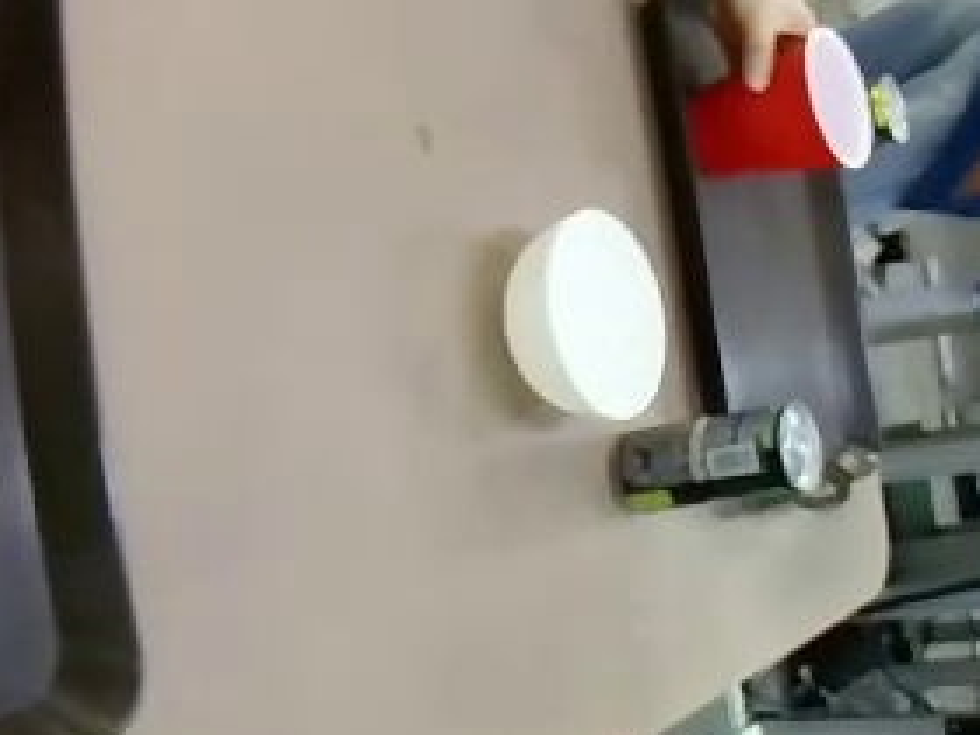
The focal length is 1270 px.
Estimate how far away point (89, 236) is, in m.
0.447
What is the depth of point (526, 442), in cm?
68.6
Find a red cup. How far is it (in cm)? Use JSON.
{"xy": [806, 120], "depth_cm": 83.0}
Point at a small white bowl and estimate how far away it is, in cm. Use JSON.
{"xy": [586, 327], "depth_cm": 65.0}
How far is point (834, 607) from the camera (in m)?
1.032
